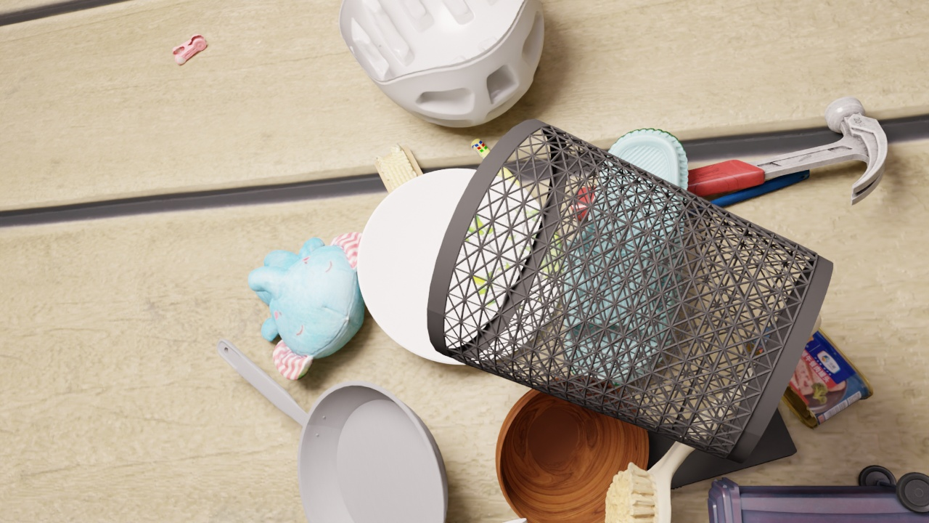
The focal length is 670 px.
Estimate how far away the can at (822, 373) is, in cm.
61.7
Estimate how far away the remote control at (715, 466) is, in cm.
63.2
